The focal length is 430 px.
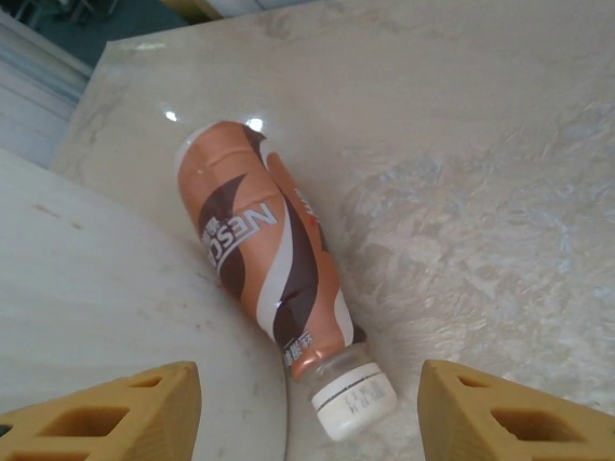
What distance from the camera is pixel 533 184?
7.06 inches

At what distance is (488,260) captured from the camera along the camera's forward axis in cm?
18.0

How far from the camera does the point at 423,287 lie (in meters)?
0.193

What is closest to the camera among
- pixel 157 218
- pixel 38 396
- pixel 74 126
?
pixel 38 396

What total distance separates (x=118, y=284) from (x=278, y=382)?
0.093 metres

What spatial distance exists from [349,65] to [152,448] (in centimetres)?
25.0

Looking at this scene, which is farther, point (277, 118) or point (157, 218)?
point (157, 218)

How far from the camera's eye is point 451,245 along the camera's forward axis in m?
0.192

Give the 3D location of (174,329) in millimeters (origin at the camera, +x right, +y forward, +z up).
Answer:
(-52, 165, -39)

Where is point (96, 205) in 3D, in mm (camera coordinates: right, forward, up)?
(-85, 171, 10)

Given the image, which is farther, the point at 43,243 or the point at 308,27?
the point at 308,27

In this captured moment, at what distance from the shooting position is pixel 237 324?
20.2 cm

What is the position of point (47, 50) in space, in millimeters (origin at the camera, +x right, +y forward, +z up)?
(-322, 521, 223)

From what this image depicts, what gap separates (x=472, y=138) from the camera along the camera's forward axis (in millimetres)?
203

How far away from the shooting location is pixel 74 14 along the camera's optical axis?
3.330m

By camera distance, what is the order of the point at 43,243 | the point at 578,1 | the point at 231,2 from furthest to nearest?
the point at 231,2 → the point at 578,1 → the point at 43,243

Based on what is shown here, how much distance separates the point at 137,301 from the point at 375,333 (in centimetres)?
10.5

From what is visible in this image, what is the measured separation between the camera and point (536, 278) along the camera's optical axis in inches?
6.58

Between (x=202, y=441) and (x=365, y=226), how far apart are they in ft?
0.407

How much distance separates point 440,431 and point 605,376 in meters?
0.101

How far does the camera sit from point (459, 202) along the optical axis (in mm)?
196

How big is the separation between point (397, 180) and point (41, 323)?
0.166 m
